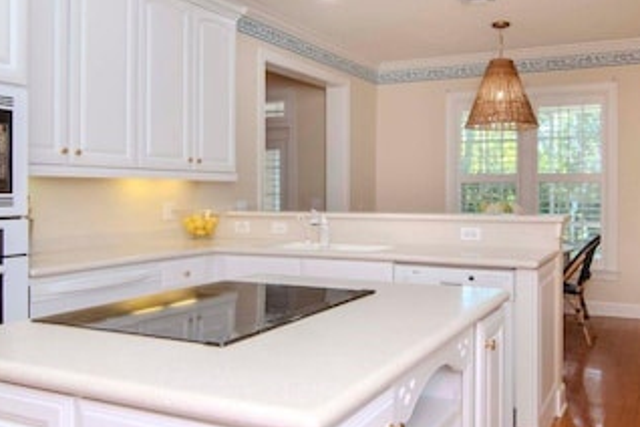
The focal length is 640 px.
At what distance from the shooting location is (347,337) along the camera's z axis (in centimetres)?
139

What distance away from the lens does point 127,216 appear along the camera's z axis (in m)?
3.87

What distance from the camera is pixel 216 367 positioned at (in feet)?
3.81

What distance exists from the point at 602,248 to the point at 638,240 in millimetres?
320

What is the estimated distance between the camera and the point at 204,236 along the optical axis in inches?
168

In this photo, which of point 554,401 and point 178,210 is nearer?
point 554,401

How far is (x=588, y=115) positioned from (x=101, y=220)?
4.49 meters

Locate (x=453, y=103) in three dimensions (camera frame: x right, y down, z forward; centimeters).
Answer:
(139, -113, 655)

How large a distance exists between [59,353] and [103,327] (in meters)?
0.20

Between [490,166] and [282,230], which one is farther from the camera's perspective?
[490,166]

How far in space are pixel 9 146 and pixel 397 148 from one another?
188 inches

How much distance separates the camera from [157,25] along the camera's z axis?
360 centimetres

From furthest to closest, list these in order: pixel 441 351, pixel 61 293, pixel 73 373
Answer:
pixel 61 293 > pixel 441 351 > pixel 73 373

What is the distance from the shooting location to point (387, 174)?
272 inches

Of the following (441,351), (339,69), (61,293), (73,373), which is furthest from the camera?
(339,69)

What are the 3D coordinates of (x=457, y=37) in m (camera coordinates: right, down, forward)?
(1.24, -1.58, 5.66)

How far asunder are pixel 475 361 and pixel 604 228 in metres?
4.71

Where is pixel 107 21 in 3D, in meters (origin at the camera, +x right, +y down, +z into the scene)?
(-1.07, -0.98, 3.28)

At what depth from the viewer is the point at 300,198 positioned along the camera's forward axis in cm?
658

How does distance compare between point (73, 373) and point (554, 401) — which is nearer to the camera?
point (73, 373)

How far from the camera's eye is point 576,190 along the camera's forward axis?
19.8 feet

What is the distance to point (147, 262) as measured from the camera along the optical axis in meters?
3.32

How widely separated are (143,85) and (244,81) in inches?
52.7
